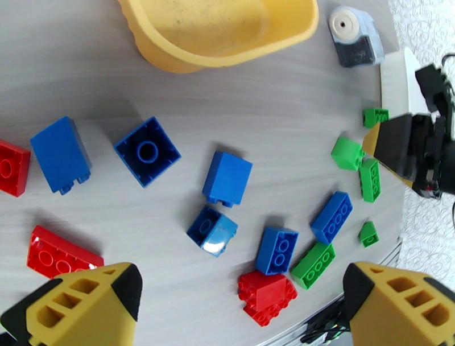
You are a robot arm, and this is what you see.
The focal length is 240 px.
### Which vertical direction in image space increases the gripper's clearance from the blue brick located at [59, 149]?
down

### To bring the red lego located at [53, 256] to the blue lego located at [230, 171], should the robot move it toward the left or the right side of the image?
right

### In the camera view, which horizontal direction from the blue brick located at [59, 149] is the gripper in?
right

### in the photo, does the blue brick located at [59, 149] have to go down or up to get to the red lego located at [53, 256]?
down

